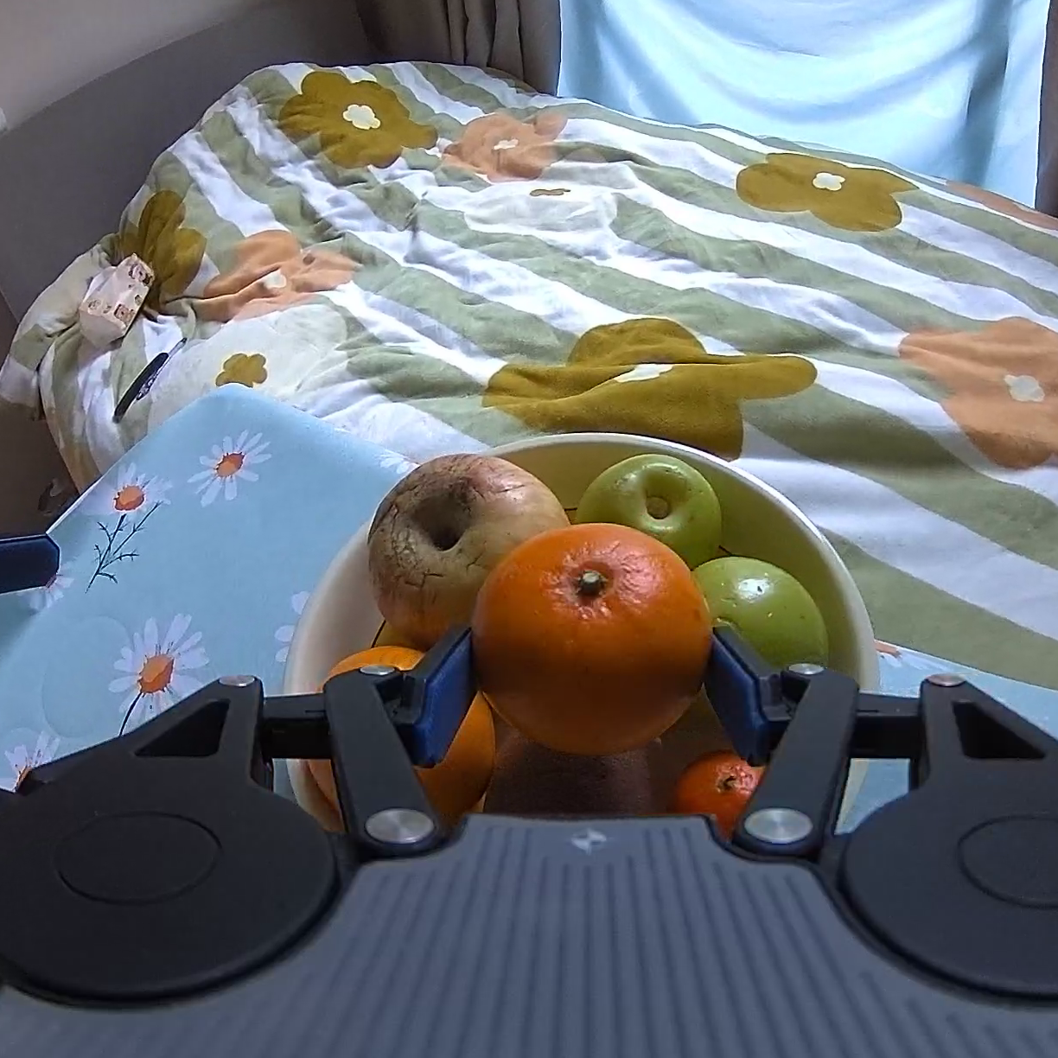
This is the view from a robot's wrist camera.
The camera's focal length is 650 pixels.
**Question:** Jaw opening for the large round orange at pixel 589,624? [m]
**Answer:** around 0.047 meters

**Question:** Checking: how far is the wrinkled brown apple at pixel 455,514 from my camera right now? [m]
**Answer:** around 0.202 meters

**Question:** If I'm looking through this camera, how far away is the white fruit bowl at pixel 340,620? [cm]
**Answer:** around 22.4 centimeters

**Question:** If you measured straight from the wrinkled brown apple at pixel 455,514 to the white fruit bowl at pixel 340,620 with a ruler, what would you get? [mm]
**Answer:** around 68 millimeters

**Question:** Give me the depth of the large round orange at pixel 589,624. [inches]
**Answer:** around 4.6 inches

